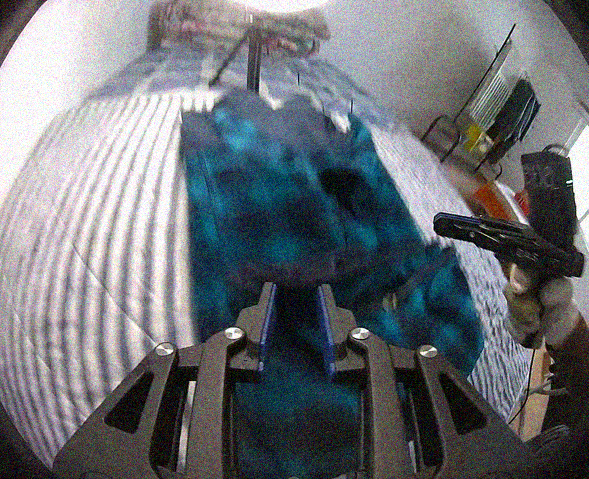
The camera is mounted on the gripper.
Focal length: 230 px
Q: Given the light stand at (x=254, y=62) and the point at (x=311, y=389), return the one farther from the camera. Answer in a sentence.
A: Checking the light stand at (x=254, y=62) against the point at (x=311, y=389), the farther from the camera turns out to be the light stand at (x=254, y=62).
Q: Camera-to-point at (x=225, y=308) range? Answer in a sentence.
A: Measured from the camera, the point at (x=225, y=308) is 5.4 inches away.
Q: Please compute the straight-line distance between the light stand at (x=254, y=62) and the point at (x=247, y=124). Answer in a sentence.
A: The actual distance between the light stand at (x=254, y=62) and the point at (x=247, y=124) is close to 9.5 inches.
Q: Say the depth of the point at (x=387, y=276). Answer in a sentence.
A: The distance from the camera to the point at (x=387, y=276) comes out to 6.8 inches.
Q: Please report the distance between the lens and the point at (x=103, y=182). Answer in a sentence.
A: The camera sees the point at (x=103, y=182) at a depth of 6.8 inches.
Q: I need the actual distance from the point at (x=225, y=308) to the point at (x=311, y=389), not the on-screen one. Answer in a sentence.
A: The distance separating the point at (x=225, y=308) and the point at (x=311, y=389) is roughly 3.0 inches.
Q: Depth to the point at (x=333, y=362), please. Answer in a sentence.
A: In this image, the depth of the point at (x=333, y=362) is roughly 2.6 inches.
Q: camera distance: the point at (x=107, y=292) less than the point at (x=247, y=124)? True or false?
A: true
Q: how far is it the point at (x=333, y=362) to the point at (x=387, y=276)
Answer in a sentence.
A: The distance from the point at (x=333, y=362) to the point at (x=387, y=276) is 4.9 inches.
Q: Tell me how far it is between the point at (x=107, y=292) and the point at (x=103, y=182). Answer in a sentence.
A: The point at (x=107, y=292) and the point at (x=103, y=182) are 5.0 inches apart.
